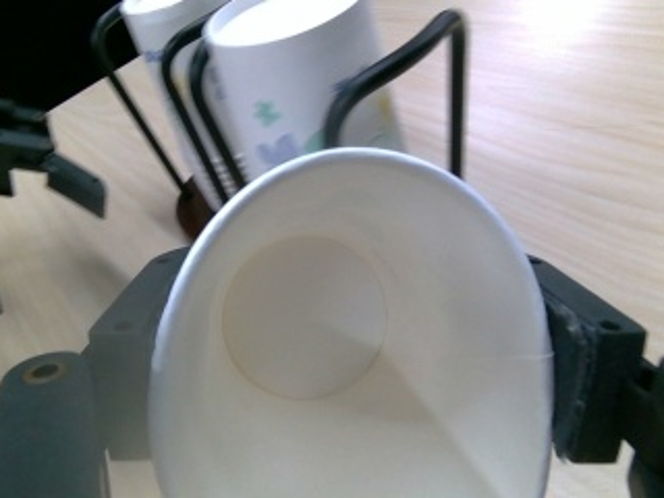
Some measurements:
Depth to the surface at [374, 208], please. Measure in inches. Approximately 3.6 in.
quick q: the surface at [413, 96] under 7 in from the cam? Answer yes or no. no
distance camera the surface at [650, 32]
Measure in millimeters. About 327 mm.
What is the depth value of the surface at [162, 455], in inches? 2.6 in.
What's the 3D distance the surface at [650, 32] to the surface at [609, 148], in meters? About 0.131 m.
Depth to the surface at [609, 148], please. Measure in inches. I'd say 10.3 in.
